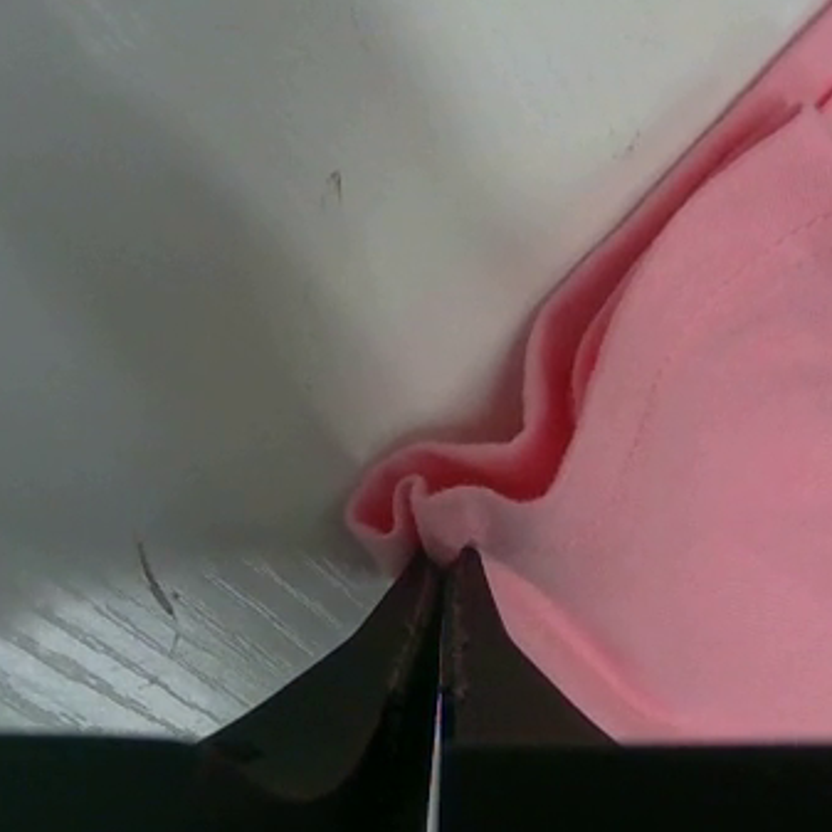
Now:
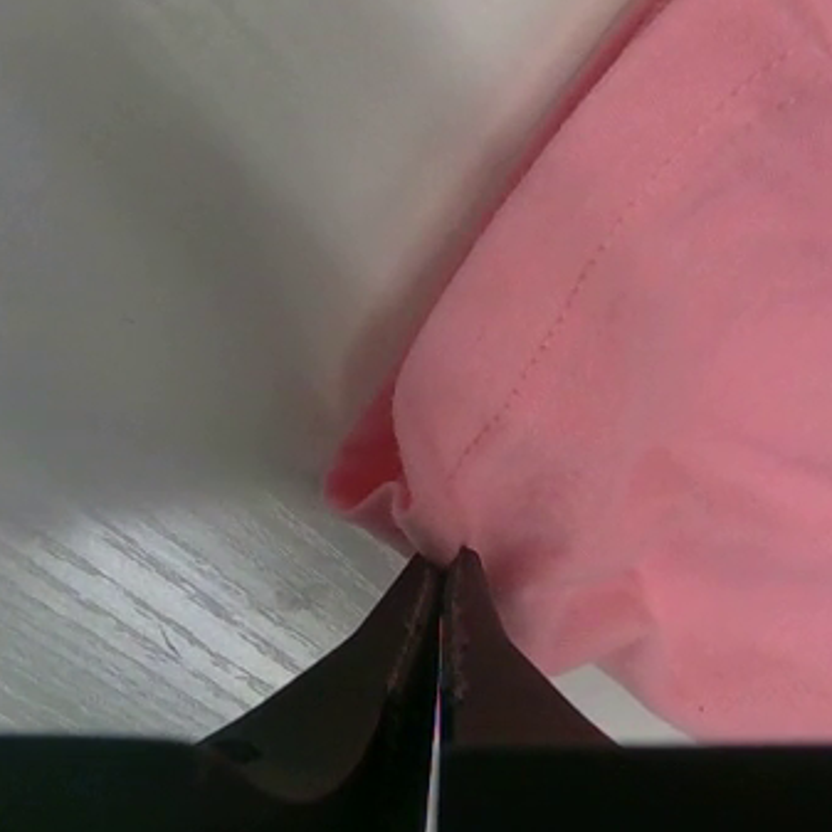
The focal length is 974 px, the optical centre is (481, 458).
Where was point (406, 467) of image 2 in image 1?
hidden
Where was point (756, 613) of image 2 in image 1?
hidden
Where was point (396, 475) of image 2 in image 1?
hidden
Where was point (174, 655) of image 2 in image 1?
out of view
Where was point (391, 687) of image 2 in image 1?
on the gripper
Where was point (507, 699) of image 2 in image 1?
on the gripper
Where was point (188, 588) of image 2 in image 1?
out of view
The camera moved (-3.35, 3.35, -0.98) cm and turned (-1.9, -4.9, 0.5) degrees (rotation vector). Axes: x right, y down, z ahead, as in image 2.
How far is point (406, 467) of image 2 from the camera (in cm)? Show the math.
In image 1: hidden, so can't triangulate
Depth by eye ≈ 14.5 cm
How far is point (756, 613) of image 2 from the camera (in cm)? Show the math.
In image 1: hidden, so can't triangulate
Depth by eye ≈ 19.9 cm
